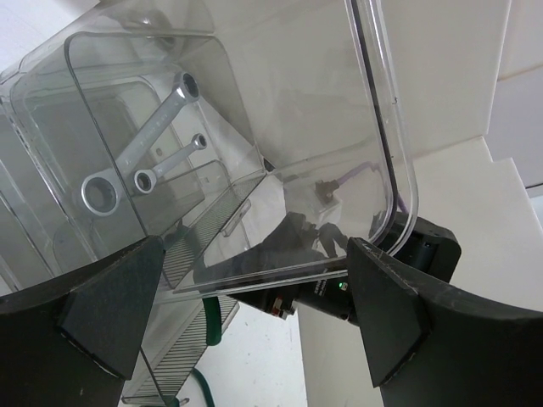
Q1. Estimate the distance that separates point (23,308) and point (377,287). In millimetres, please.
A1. 95

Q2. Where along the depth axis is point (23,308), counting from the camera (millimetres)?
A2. 69

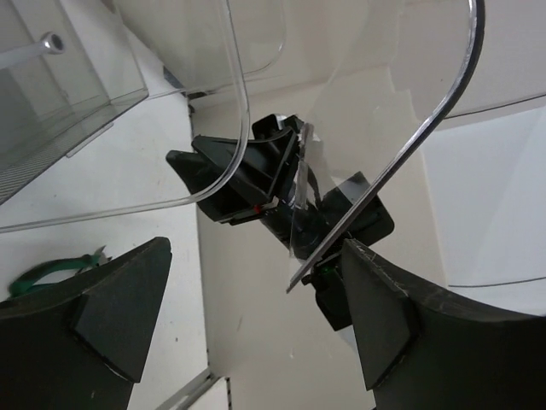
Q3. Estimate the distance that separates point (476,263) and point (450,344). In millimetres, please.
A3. 1541

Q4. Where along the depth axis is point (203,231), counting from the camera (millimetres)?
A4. 930

